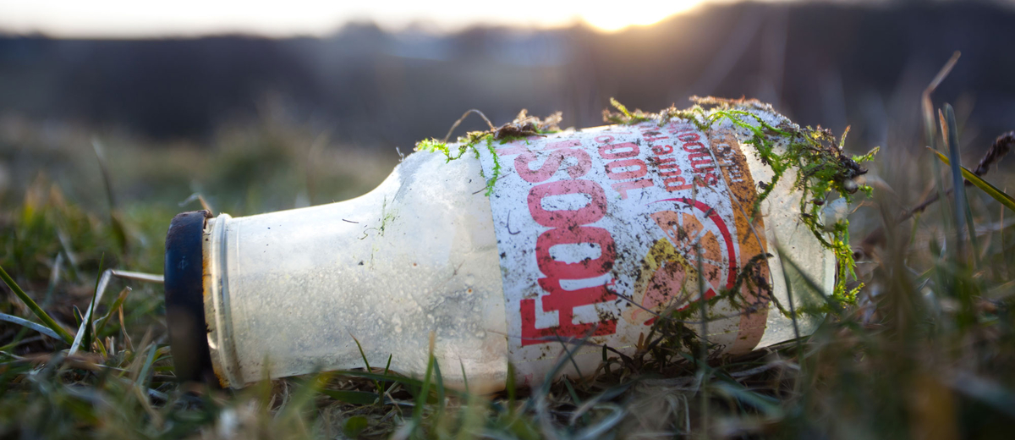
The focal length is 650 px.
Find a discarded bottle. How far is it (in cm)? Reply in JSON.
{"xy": [501, 261], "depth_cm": 13.6}
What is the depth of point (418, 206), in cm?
15.1
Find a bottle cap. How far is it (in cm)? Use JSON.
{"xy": [187, 298], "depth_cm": 13.9}
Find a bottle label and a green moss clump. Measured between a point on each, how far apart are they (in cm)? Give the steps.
Bottle label: at (624, 239), depth: about 14.0 cm
Green moss clump: at (796, 156), depth: about 15.1 cm
Gap in the image plane: about 4.6 cm
Depth gap = 15.1 - 14.0 = 1.1 cm
Total distance = sqrt(gap in the image plane^2 + depth gap^2) = sqrt(4.6^2 + 1.1^2) = 4.7 cm
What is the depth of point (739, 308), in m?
0.142
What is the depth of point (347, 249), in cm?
15.2
